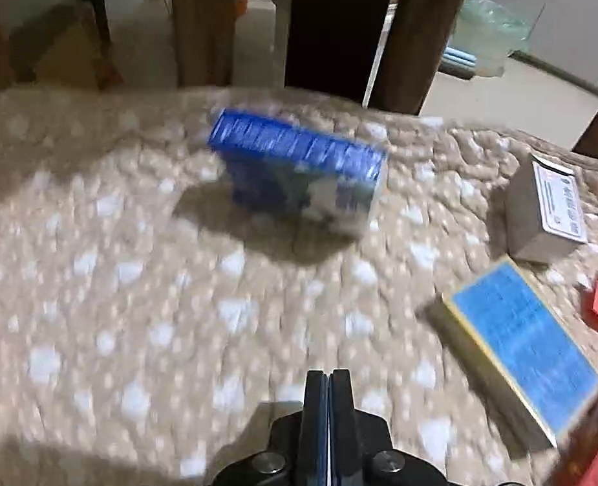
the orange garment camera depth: Can't see any orange garment
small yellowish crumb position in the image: No small yellowish crumb in view
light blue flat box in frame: Yes
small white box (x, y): 547,211
